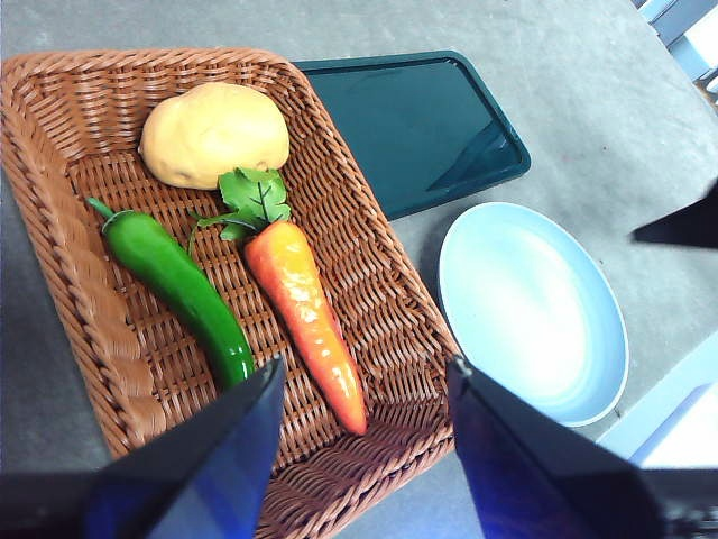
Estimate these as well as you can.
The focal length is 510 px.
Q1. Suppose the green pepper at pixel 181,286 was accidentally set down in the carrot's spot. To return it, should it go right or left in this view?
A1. left

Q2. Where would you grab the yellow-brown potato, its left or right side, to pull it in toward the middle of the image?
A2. right

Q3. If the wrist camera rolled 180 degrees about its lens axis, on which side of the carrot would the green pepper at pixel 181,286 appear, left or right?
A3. right

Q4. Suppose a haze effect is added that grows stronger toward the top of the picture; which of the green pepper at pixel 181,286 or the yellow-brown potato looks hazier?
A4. the yellow-brown potato

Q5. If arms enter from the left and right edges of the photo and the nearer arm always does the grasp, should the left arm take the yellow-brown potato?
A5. yes

